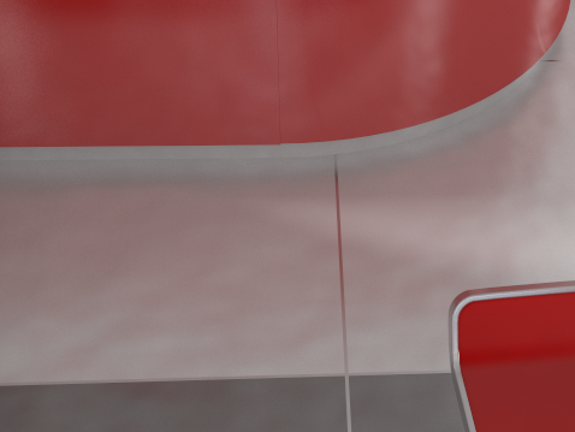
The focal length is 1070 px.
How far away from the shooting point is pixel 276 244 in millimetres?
3356

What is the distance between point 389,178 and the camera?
357cm

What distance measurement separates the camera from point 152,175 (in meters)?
3.61

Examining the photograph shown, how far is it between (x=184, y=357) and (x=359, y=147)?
1.04m

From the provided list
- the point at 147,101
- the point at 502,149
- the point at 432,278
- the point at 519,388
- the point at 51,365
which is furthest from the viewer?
the point at 502,149

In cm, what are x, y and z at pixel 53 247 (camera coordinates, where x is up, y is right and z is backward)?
(-10, -71, -337)

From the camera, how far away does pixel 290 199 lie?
351 cm

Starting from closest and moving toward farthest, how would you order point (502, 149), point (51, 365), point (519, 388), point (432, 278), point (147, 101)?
point (519, 388)
point (51, 365)
point (432, 278)
point (147, 101)
point (502, 149)

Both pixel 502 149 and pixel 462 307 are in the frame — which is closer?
pixel 462 307

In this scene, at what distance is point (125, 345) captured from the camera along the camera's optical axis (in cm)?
308

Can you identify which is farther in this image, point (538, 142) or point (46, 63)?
point (538, 142)

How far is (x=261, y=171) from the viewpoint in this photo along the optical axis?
361 centimetres

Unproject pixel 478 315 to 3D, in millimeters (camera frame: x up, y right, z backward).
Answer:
(-194, 369, -2044)

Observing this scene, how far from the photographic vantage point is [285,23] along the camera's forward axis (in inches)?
128

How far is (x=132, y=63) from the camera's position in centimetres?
335

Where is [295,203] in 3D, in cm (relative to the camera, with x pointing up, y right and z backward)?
(4, 3, -349)

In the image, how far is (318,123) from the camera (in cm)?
351

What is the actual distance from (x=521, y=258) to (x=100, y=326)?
1.29m

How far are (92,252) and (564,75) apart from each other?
1.88 m

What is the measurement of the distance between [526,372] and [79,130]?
196 cm

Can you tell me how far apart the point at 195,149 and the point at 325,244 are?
601 mm

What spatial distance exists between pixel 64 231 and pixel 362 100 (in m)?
1.03
